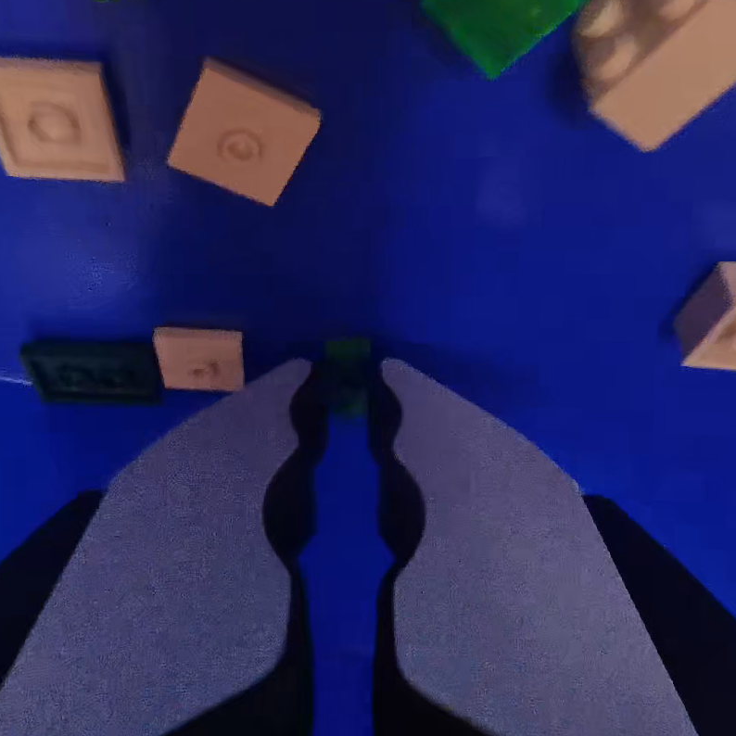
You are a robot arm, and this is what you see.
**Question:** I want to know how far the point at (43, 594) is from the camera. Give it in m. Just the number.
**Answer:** 0.077

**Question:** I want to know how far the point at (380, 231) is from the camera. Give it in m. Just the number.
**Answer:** 0.121

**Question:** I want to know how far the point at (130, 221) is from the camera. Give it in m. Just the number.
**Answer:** 0.118

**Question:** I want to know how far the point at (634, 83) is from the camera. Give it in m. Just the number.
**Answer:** 0.082

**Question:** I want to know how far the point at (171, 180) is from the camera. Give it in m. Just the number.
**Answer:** 0.112

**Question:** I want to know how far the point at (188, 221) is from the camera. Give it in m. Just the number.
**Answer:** 0.118

